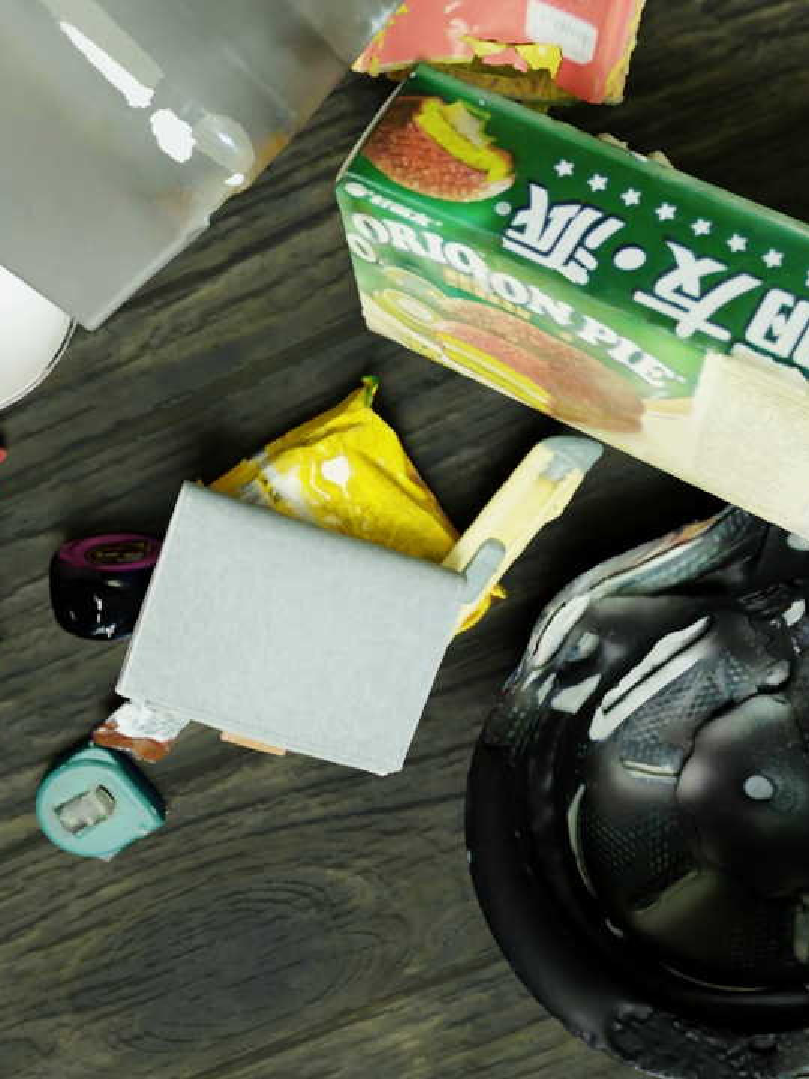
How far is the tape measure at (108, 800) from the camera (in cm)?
67.5
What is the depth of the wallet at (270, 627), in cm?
59.9
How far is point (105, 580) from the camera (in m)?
0.603
